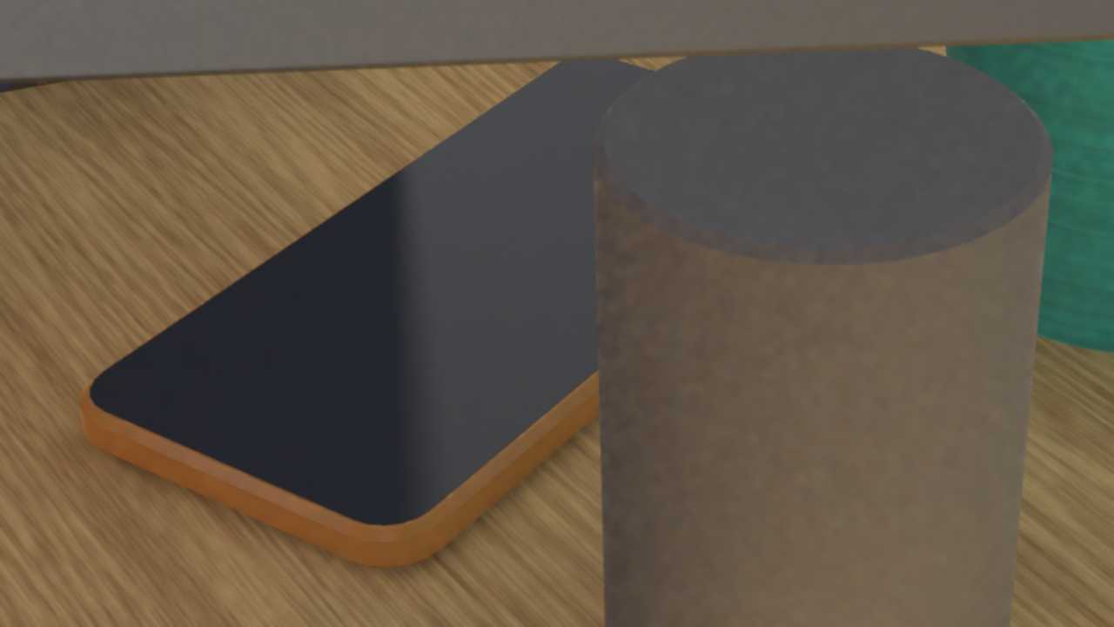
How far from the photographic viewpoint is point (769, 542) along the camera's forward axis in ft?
1.05

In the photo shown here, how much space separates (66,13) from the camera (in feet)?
0.66

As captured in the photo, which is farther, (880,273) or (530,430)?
(530,430)

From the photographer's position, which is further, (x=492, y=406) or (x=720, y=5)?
(x=492, y=406)

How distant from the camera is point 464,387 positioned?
1.348ft

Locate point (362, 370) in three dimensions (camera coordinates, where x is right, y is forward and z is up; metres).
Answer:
(-0.033, 0.416, -0.010)

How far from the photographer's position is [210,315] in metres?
0.43

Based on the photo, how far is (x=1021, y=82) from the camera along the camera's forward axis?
404 millimetres

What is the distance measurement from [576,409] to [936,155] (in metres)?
0.11

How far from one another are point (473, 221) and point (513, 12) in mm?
253

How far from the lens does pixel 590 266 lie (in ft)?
1.45

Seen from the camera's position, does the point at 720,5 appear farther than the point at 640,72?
No

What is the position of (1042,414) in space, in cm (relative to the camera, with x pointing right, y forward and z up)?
(8.2, 41.4, -1.7)

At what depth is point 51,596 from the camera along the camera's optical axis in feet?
1.25

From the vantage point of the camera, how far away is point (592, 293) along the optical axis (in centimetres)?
43.4

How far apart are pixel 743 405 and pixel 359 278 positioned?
0.477ft

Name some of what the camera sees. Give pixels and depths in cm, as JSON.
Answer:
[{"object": "phone", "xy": [392, 342], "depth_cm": 42.3}]
